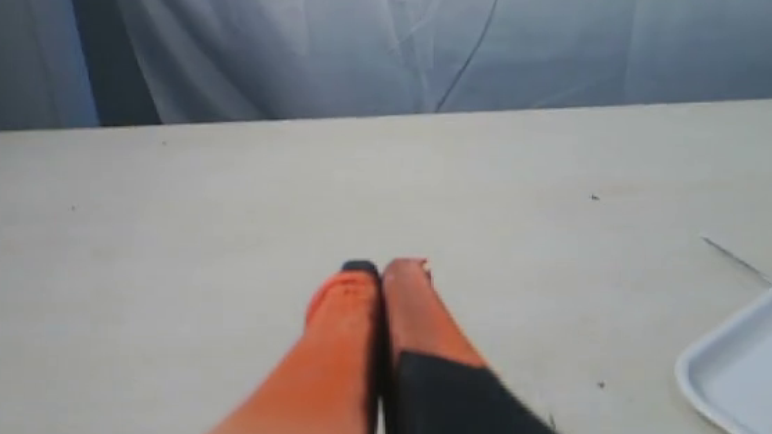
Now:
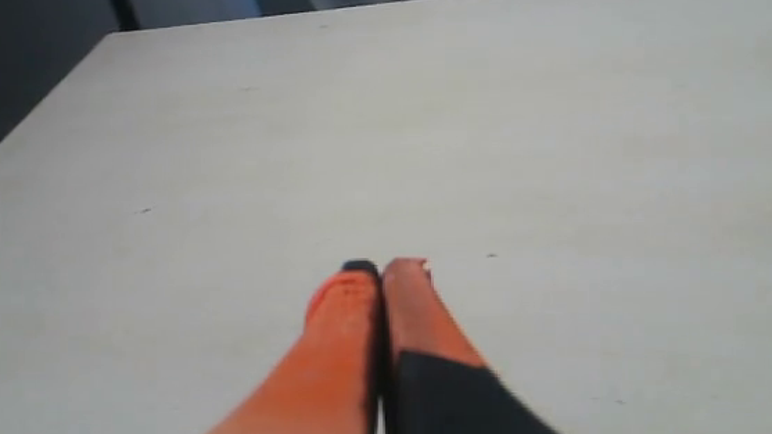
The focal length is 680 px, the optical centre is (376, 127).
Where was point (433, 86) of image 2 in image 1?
[278, 216]
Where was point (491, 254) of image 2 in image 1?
hidden
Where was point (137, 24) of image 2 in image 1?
out of view
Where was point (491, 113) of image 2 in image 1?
[332, 245]
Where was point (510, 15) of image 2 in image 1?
[353, 147]
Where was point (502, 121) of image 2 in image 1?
[342, 254]
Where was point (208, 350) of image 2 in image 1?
out of view
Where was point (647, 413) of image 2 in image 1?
out of view
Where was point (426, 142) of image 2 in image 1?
[269, 274]
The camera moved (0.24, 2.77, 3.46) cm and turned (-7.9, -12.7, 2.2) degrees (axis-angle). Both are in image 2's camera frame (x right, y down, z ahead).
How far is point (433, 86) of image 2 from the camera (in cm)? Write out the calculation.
Same point in image 1: (278, 216)
Lens distortion: small
Without the rotation = (278, 216) rotated by (7.9, 12.7, -2.2) degrees = (432, 122)
Shift in y = 122 - 86 = 36 px
Pixels from centre = 122 - 127 = -5 px
Depth = (focal length × move down - pixels from centre × move ahead) / shift = (680 × 2.77 - (-5) × 3.46) / 36 = (1883.6 - (-17.3)) / 36 = 1900.9 / 36 = 52.8 cm
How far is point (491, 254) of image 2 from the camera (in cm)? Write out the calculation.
Same point in image 1: hidden, so can't triangulate
Estimated depth ≈ 37.4 cm
